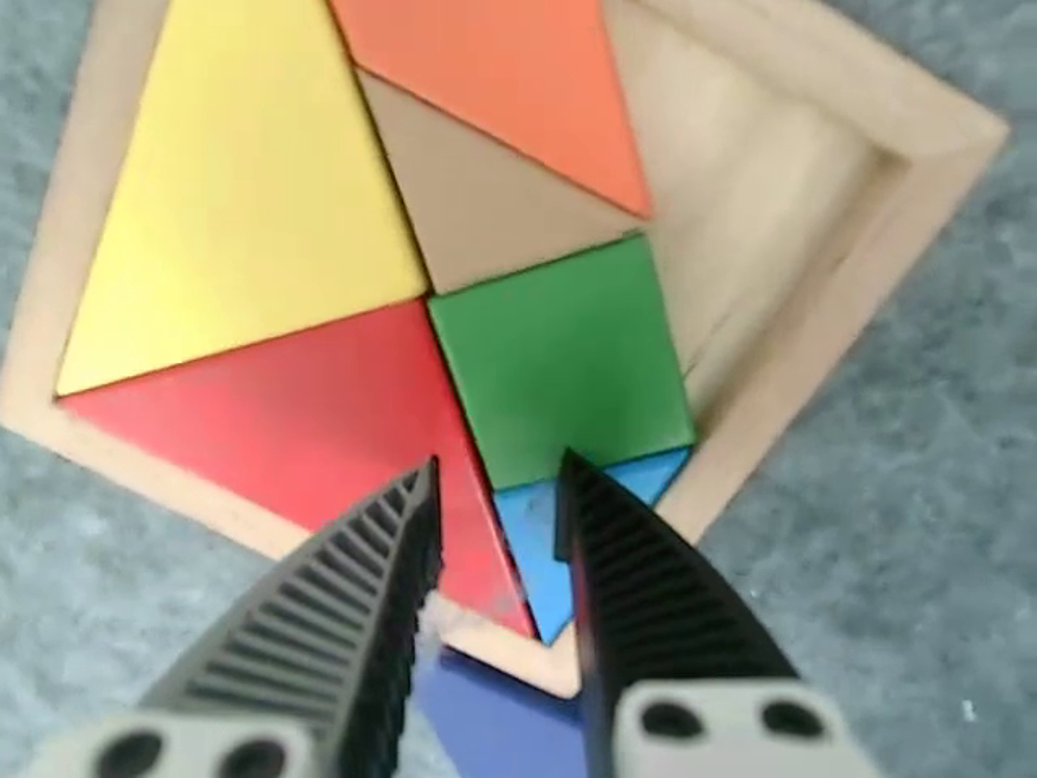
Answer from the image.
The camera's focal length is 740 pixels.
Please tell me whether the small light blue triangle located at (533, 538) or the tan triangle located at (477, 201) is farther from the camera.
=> The small light blue triangle.
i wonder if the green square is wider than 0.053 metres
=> No.
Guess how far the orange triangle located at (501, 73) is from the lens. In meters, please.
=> 0.098 metres.
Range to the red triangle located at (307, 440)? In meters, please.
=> 0.121 metres.
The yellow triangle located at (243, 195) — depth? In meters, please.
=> 0.105 metres.
